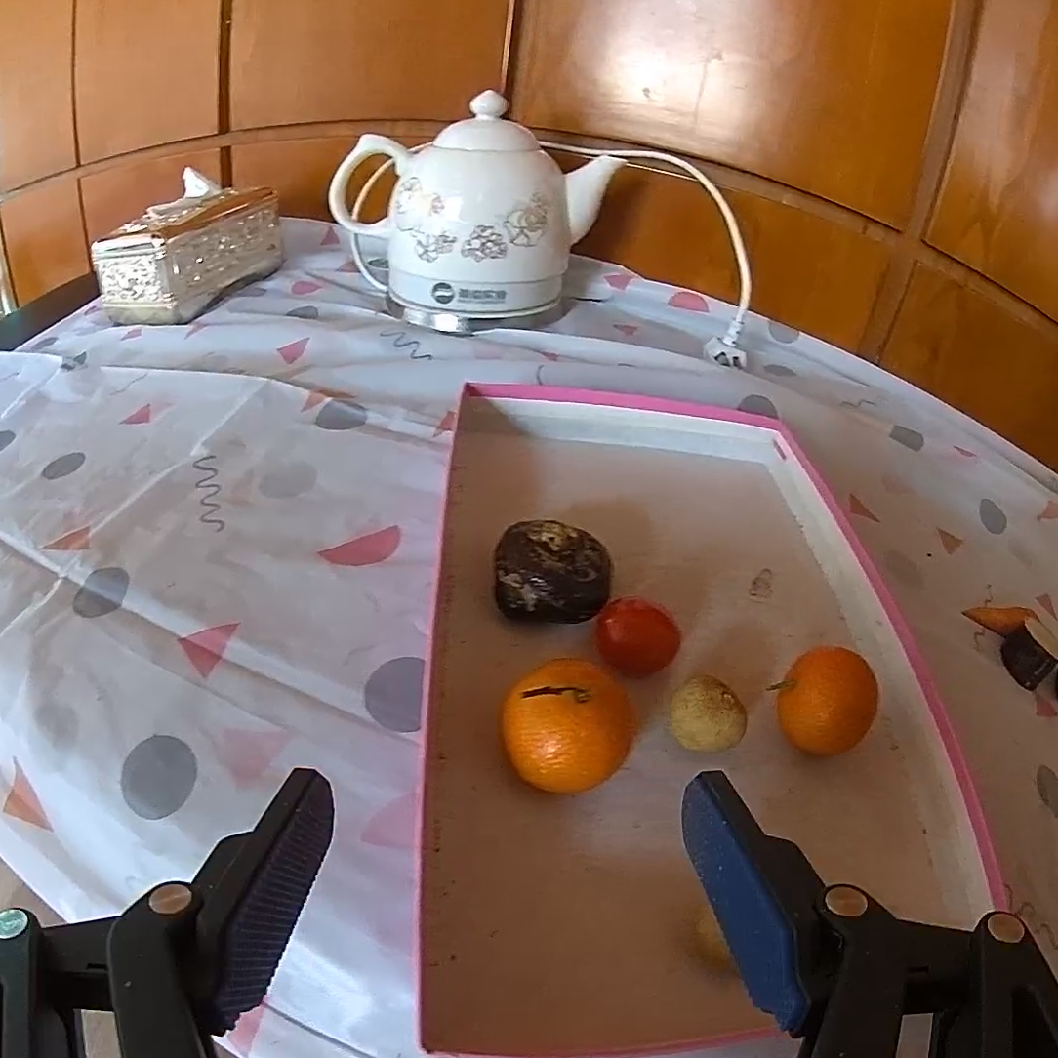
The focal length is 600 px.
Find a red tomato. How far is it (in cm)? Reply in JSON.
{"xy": [637, 635], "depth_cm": 20.7}
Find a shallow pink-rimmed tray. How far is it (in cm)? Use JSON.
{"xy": [842, 538], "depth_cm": 25.5}
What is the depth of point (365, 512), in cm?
27.5
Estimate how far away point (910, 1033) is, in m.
0.133
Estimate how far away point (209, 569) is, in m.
0.241
